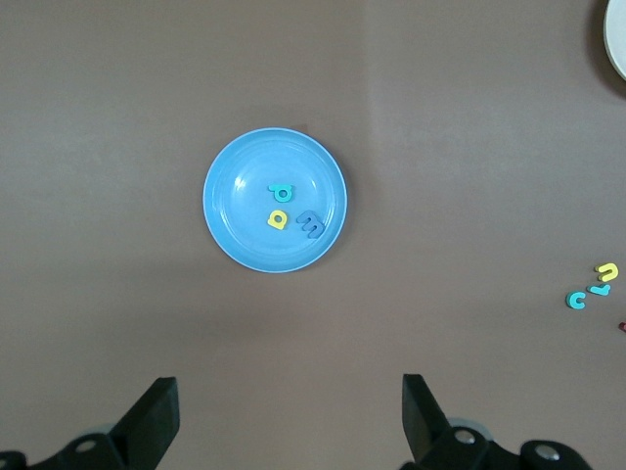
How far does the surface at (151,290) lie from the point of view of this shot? 56.4cm
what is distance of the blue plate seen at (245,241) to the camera 54.1cm
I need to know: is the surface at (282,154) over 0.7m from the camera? nope
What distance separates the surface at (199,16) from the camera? 51.7cm
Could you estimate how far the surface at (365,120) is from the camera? 52.4cm
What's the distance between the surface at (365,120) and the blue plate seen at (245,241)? 23.8cm
